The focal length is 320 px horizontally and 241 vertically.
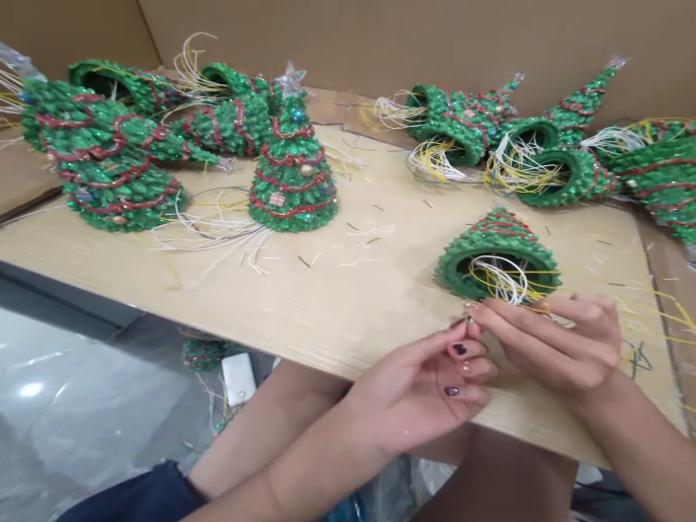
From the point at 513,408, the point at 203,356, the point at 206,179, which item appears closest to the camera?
the point at 513,408

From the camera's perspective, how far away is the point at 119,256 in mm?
323

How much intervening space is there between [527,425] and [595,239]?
0.311 m

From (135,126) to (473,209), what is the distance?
1.376ft

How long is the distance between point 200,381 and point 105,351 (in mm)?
322

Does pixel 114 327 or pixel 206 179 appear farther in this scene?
pixel 114 327

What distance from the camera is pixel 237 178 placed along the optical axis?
0.400 metres

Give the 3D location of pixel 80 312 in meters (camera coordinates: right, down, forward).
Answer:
(-0.697, 0.169, 0.902)

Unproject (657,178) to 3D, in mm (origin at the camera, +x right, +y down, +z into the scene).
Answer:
(386, -137, 369)

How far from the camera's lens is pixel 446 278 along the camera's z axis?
0.306 m

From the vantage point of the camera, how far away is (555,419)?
0.850 feet

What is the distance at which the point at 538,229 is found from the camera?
1.320 ft

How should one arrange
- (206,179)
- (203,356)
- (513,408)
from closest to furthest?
(513,408) < (206,179) < (203,356)

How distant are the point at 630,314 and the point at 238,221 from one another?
435 millimetres

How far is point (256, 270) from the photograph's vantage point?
1.013ft

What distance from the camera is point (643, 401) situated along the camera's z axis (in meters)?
0.237

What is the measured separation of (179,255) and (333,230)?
0.158 m

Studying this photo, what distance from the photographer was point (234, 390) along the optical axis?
2.975ft

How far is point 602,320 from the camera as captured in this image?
18.3cm

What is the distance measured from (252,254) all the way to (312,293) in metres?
0.083

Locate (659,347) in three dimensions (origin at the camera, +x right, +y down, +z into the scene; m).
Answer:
(0.305, 0.110, 0.314)
